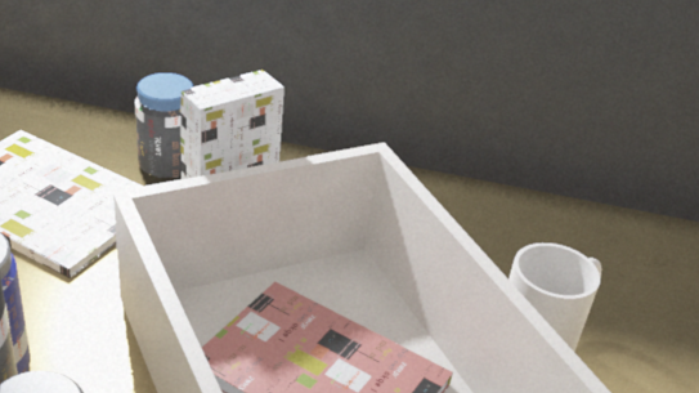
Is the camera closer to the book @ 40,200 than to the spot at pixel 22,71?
yes
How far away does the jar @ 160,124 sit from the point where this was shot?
approximately 922 mm
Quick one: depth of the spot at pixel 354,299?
approximately 839 mm
